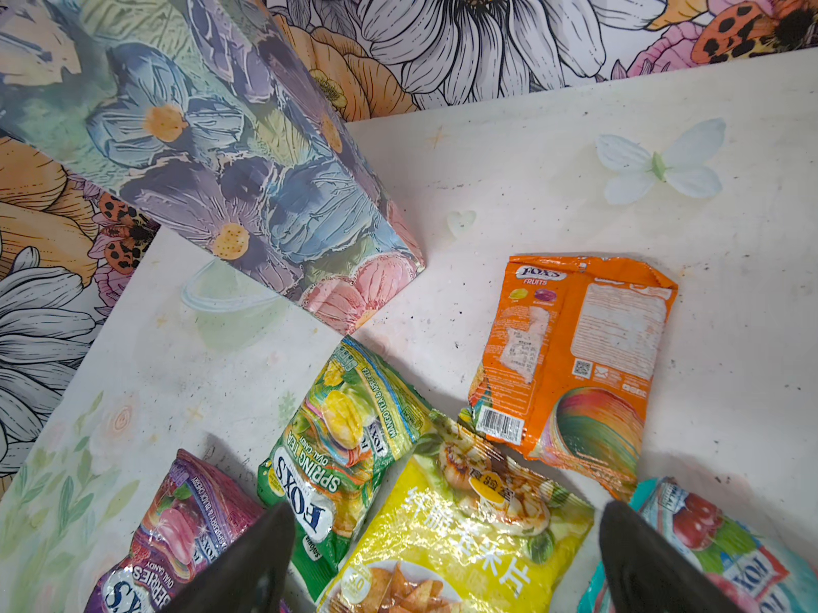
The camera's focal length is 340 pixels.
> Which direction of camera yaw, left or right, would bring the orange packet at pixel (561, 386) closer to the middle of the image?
right
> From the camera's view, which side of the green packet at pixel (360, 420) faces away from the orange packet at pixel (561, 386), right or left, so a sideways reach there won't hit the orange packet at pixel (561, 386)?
left
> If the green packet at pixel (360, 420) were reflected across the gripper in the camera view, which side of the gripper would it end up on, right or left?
right
